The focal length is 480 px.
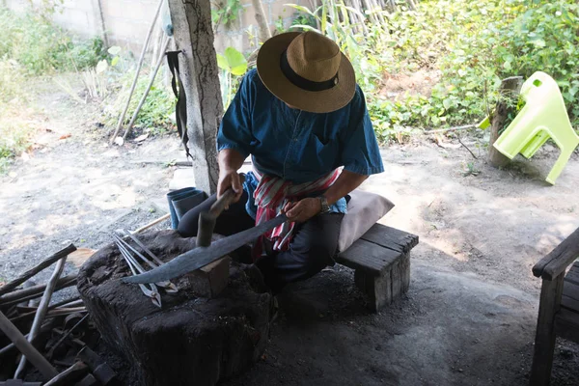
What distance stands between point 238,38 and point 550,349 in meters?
5.07

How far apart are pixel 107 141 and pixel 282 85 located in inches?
156

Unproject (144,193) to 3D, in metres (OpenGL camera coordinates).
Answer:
(-1.29, 0.00, -4.32)

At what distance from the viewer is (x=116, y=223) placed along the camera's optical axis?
12.5ft

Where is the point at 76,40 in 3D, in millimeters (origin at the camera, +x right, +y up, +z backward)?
(-3344, 2404, -7621)

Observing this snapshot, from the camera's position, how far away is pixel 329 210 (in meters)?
2.42

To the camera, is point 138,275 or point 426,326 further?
point 426,326

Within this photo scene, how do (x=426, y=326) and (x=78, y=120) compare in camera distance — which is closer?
(x=426, y=326)

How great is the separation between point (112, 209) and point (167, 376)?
2510mm

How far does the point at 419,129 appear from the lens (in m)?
5.22

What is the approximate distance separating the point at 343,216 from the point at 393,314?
1.92 feet

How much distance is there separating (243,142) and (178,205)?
0.78 meters

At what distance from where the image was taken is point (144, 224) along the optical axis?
3.76 m

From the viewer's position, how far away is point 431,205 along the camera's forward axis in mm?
3967

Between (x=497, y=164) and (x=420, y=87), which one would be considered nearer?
(x=497, y=164)

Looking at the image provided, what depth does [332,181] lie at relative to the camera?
8.17 feet

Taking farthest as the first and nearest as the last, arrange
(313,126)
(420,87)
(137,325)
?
(420,87) > (313,126) > (137,325)

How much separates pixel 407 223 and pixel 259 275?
70.1 inches

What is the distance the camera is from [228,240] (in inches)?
80.6

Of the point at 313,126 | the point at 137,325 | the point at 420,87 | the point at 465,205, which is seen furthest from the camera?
the point at 420,87

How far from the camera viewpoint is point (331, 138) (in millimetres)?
2309

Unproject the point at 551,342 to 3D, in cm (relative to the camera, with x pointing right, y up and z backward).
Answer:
(100, -57, -185)

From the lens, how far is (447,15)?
650cm
